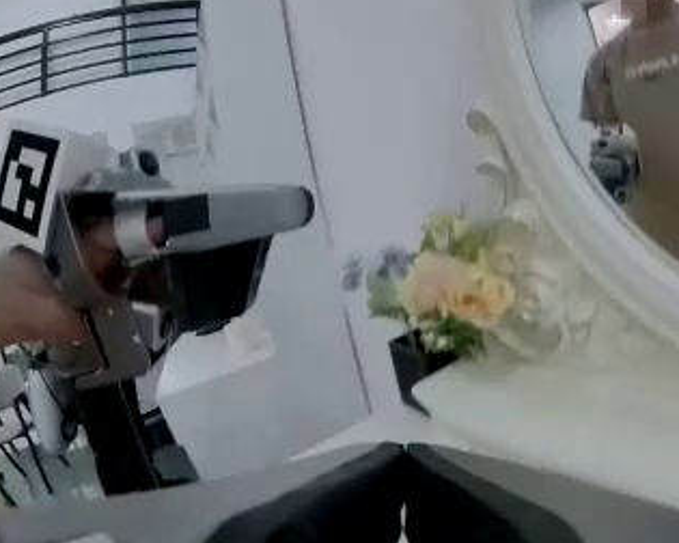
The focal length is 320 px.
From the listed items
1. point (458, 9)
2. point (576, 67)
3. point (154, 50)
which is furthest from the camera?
point (154, 50)

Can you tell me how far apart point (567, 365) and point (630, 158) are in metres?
0.241

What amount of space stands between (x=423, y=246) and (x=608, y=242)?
24.1cm

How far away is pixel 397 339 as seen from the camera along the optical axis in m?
0.533

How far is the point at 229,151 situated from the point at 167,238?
885 mm

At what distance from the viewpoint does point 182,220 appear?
162mm

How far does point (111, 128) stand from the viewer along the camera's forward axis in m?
2.634

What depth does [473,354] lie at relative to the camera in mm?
363

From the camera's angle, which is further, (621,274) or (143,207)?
(621,274)

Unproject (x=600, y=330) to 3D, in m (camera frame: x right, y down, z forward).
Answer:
(0.271, 0.063, 0.271)

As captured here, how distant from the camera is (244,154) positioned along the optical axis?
0.960 meters

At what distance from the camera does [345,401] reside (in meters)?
1.129

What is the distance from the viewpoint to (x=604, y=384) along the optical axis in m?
0.267

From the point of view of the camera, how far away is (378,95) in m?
0.595

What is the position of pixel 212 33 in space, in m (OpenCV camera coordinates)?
(-0.425, -0.740, 0.891)

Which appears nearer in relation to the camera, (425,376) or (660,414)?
(660,414)

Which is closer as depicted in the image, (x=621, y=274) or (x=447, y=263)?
(x=621, y=274)

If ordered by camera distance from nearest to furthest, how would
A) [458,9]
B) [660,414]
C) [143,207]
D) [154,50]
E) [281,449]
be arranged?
[143,207] < [660,414] < [458,9] < [281,449] < [154,50]

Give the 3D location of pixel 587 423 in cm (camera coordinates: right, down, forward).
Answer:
(23.2, 14.8, 23.7)

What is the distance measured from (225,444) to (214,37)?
1.273m

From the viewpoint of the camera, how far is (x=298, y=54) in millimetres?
946

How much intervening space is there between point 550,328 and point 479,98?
0.943 feet

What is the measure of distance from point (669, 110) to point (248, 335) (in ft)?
3.976
